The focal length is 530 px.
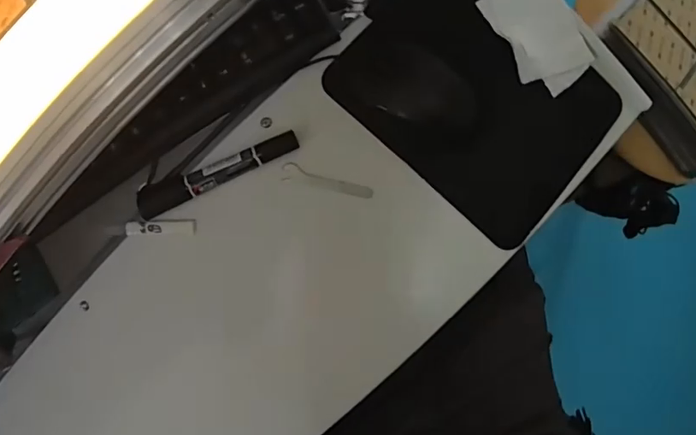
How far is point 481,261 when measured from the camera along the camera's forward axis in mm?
420

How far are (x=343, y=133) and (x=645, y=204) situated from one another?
0.594 metres

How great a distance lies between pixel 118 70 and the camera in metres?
0.266

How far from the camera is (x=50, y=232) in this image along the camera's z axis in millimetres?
410

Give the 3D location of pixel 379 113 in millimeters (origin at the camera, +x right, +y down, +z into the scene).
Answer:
(25, -83, 415)

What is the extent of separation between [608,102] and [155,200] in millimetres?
400

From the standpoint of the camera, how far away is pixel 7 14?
0.840ft

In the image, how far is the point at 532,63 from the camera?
16.33 inches

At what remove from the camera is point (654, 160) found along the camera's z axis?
0.491m

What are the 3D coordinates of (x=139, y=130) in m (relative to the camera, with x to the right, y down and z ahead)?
(-0.167, -0.066, 0.393)

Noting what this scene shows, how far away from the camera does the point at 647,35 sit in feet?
1.376

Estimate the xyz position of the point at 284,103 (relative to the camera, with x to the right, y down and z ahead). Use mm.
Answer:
(-52, -91, 417)

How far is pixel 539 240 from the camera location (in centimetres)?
94.1

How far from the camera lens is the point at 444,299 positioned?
419mm
